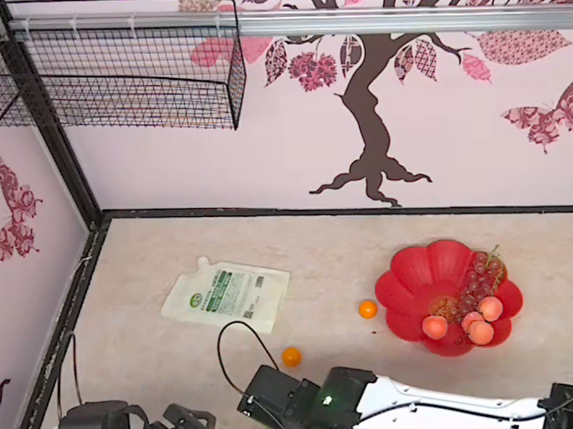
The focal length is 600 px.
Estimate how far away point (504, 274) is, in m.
1.07
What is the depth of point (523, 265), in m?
1.15
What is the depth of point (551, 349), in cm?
103.5
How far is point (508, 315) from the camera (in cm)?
103.1
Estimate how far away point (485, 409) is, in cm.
53.6
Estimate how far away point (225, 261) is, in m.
1.14
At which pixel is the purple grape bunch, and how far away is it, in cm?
(487, 271), 105.8 cm
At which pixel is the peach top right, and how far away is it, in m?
(491, 308), 1.031 m
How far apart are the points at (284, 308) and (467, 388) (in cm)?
35.3
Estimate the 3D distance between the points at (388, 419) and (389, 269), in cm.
53.9
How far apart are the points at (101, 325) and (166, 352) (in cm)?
13.4
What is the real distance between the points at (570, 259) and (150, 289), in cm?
81.0
